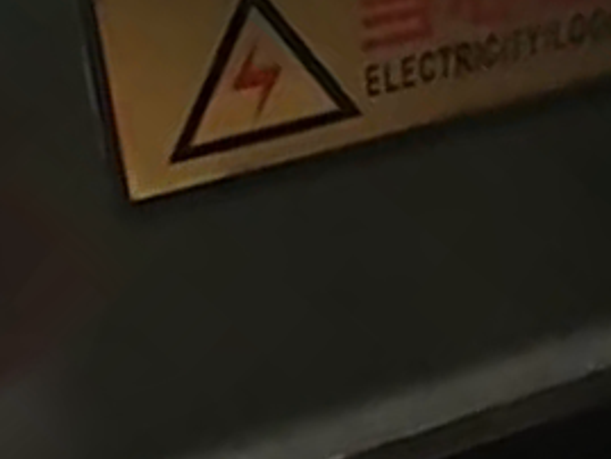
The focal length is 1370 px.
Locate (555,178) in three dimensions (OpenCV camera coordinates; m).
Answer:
(0.109, -0.022, 0.591)

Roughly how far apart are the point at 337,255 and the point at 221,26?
0.125 meters

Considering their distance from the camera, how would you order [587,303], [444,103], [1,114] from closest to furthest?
[1,114] → [444,103] → [587,303]

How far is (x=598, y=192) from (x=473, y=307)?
0.075 m

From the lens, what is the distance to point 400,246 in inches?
23.01

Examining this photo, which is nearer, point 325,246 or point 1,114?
point 1,114

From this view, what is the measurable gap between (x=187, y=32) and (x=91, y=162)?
0.062 meters

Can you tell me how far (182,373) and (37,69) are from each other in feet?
0.516

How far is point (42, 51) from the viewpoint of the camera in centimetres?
48.8

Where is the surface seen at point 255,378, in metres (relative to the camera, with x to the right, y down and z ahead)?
(-0.021, 0.063, 0.596)

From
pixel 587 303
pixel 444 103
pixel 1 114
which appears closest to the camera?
pixel 1 114

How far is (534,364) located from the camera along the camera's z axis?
631mm

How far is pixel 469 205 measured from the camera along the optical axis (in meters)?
0.583

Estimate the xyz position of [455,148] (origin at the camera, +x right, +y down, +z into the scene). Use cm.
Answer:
(6.3, -3.4, 56.8)

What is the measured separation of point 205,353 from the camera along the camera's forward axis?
58.3 centimetres

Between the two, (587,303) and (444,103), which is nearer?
(444,103)

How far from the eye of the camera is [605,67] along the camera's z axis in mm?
573

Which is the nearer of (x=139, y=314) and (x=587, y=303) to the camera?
(x=139, y=314)

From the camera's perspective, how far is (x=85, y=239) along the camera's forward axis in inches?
20.99

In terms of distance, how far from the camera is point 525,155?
58.1 centimetres

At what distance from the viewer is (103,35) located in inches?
19.46

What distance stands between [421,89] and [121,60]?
0.406 ft
